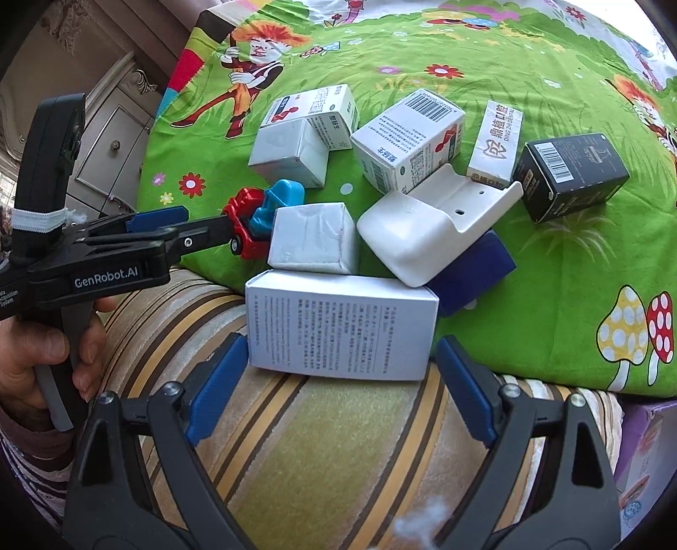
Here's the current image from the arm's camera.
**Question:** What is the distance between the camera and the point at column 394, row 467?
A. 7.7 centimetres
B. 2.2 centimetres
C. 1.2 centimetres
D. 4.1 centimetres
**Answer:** A.

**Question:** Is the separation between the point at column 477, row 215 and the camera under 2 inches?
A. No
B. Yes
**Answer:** A.

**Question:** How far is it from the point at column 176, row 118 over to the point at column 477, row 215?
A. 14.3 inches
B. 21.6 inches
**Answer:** A.

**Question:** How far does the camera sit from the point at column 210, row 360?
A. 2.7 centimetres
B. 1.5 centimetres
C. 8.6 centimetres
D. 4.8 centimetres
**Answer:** C.

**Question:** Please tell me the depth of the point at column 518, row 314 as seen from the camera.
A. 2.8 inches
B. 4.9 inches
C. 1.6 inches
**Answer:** B.

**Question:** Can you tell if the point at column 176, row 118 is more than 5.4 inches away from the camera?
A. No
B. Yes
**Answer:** B.

